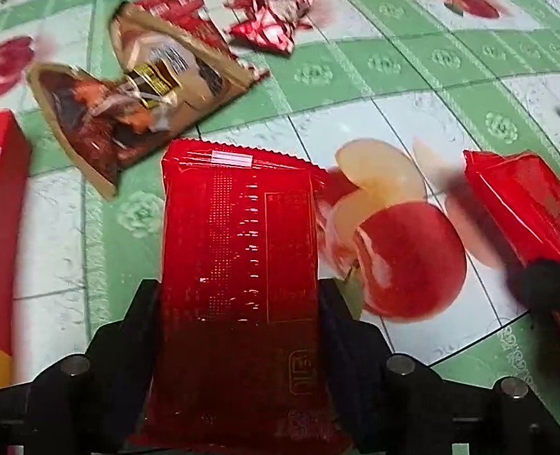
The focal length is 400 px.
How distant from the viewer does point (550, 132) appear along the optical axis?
205 millimetres

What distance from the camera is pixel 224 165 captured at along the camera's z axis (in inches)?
5.27

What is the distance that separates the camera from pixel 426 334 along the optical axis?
140mm

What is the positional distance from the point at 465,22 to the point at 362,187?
0.692 ft

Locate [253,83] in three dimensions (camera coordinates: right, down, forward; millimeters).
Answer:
(-14, -79, 210)

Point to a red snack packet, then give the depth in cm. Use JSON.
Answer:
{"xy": [241, 280], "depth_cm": 11.3}

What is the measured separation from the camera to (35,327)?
132 mm

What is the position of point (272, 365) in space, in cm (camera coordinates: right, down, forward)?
(-0.1, 3.7, 10.2)

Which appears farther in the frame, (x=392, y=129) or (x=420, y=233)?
(x=392, y=129)

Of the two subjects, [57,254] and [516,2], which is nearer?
[57,254]

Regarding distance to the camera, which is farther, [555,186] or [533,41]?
[533,41]

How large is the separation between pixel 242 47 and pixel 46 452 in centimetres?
23.4

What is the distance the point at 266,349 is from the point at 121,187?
0.108 metres

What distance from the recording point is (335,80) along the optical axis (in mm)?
214

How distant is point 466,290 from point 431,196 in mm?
47

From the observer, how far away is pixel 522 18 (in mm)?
291

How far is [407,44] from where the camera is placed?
244 millimetres

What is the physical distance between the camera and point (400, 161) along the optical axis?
0.605 ft
